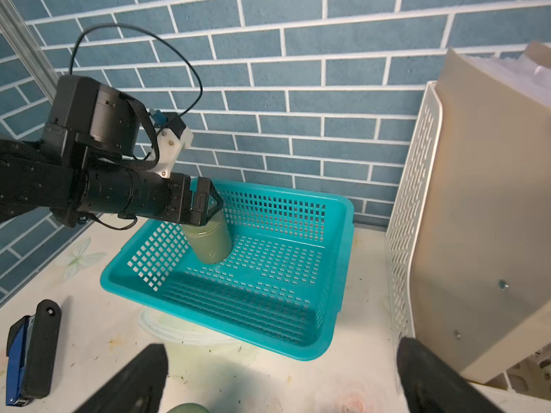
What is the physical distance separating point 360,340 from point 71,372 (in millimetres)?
459

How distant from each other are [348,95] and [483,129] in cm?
23.1

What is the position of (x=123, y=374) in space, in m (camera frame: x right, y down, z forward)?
(-0.049, 0.050, 0.075)

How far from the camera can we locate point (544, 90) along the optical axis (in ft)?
0.608

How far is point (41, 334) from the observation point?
390 millimetres

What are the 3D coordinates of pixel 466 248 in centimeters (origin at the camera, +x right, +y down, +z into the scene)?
(18.9, 3.9, 23.6)

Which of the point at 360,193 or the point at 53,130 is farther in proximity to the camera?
the point at 360,193

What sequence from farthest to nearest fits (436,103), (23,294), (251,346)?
(23,294) > (251,346) > (436,103)

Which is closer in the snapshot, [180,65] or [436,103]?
[436,103]

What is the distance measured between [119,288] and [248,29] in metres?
0.419

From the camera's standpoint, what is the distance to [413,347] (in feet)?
0.271

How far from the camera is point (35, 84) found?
546 mm

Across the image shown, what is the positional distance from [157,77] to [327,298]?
1.634 ft

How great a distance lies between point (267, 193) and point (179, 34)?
30.1cm

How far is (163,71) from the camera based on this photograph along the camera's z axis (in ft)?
1.545

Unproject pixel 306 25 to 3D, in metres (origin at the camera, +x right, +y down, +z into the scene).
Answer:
(0.046, -0.251, 0.362)

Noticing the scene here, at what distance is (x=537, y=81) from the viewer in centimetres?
20.6

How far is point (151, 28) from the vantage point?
1.394 feet

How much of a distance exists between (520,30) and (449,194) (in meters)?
0.205

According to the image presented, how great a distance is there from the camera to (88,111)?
22.6 cm

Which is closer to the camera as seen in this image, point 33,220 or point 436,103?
point 436,103

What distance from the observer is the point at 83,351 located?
0.395 meters

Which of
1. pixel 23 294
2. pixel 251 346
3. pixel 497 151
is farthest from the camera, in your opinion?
pixel 23 294
